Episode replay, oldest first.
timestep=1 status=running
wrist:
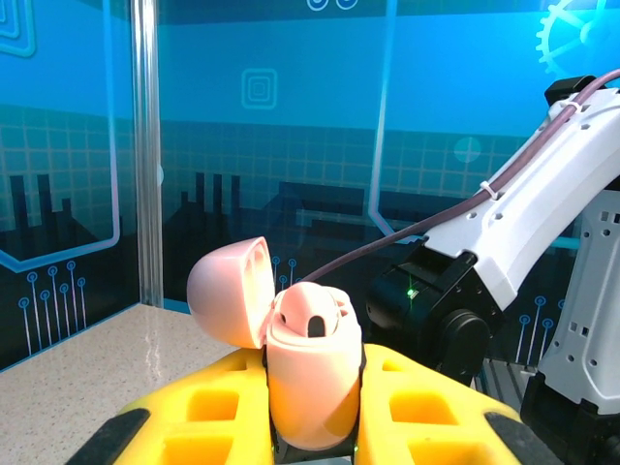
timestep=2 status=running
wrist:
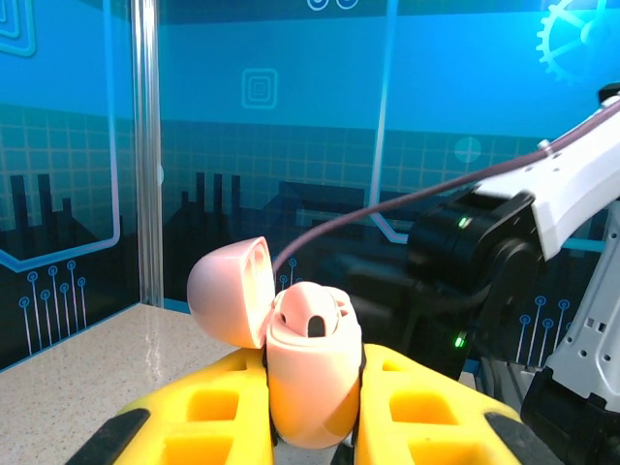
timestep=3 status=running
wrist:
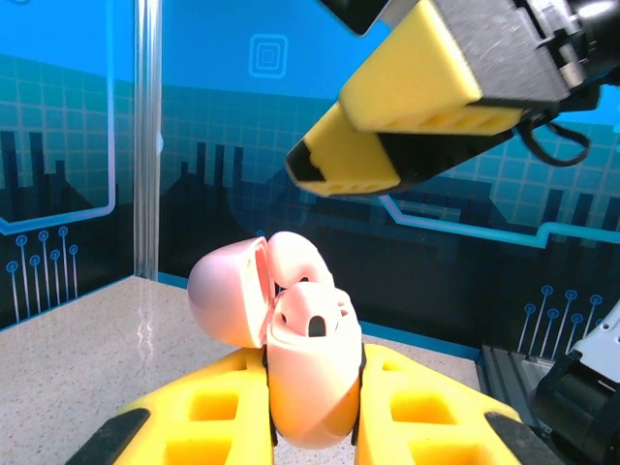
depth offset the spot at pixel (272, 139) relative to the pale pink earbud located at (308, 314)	652 millimeters
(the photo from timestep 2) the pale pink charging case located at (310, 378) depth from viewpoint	72 millimeters
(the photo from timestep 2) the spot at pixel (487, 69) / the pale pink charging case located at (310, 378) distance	686 millimeters
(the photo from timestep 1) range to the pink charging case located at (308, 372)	71 millimeters
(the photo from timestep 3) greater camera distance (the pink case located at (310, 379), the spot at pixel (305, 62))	the spot at pixel (305, 62)
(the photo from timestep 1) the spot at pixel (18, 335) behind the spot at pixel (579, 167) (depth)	364 millimeters
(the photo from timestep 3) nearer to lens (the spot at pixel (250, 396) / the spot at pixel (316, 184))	the spot at pixel (250, 396)
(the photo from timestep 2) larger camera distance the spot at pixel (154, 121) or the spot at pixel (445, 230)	the spot at pixel (154, 121)
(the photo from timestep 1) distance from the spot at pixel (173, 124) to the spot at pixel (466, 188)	609 millimeters
